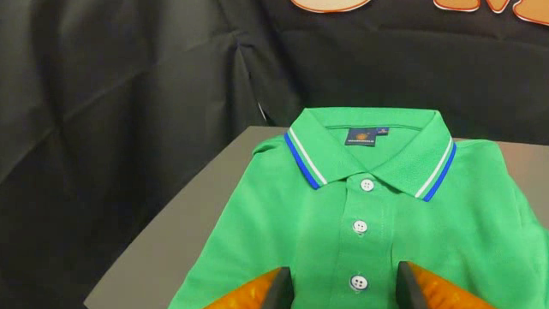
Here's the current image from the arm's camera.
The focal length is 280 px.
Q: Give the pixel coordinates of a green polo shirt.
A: <380, 222>
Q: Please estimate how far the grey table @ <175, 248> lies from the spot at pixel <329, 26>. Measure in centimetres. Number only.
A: 76.2
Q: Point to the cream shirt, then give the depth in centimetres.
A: no cream shirt in this image
